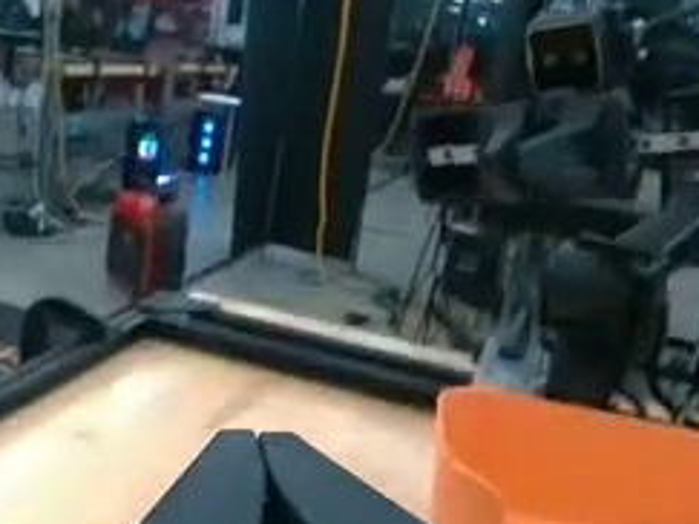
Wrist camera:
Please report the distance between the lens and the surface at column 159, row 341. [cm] 84.7
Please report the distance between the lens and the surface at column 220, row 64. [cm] 520.7
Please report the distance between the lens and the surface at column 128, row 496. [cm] 55.0
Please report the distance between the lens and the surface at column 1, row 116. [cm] 495.0
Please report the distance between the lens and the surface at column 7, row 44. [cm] 434.7
